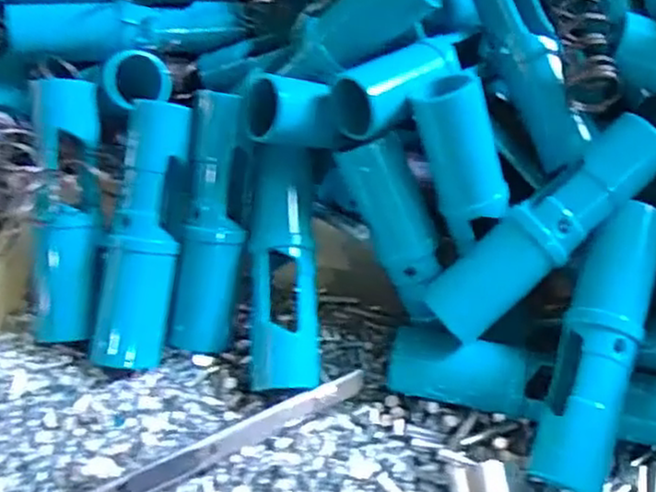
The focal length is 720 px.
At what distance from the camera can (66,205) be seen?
0.33 m

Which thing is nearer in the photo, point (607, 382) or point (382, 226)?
point (607, 382)

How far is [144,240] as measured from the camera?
329 mm

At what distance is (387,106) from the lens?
298 millimetres

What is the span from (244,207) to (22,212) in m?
0.10

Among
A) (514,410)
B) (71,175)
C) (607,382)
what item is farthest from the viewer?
(71,175)

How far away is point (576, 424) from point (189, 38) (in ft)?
0.87

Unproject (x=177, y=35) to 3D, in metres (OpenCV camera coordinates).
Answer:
(-0.079, -0.112, 0.376)

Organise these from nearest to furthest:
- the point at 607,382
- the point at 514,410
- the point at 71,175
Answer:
the point at 607,382 < the point at 514,410 < the point at 71,175

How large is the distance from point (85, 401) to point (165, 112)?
0.13 meters

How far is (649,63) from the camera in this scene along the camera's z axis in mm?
303

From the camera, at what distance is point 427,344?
1.045 feet

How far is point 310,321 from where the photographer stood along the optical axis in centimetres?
32.6

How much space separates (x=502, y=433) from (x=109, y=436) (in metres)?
0.17

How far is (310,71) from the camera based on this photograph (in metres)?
0.34

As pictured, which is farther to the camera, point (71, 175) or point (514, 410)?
point (71, 175)

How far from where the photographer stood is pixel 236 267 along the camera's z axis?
340mm

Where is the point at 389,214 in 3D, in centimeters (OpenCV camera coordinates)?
(2.8, -1.5, 32.3)

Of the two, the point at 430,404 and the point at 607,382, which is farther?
the point at 430,404

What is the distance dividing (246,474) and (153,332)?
80 mm

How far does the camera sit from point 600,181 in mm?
294

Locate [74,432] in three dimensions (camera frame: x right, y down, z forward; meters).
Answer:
(-0.106, 0.077, 0.314)

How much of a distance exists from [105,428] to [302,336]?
9.1 centimetres
